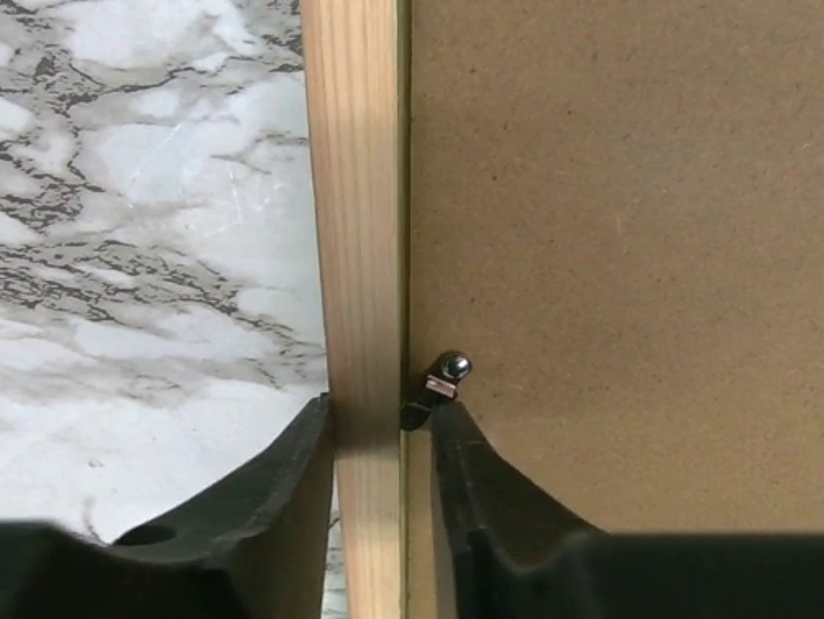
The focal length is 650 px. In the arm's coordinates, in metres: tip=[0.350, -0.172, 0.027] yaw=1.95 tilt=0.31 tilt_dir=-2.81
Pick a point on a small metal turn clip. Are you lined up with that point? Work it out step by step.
Small metal turn clip: at (452, 368)
Where the gripper would land: (390, 417)
Gap right in the image ≈ 0.014 m
Gap up in the image ≈ 0.014 m
Image right, in the arm's axes = (cos(yaw), sin(yaw)) = (cos(1.95), sin(1.95)) = (-0.370, 0.929)
Image up, in the arm's axes = (-sin(yaw), cos(yaw)) = (-0.929, -0.370)
Move = gap right × image right + gap up × image up = 0.014 × (-0.370, 0.929) + 0.014 × (-0.929, -0.370) = (-0.018, 0.008) m
New position = tip + move = (0.350, -0.172) + (-0.018, 0.008) = (0.332, -0.164) m
Distance to move = √((-0.018)² + 0.008²) = 0.01970 m
Lined up (within 0.02 m)? 0.01970 < 0.02, so yes
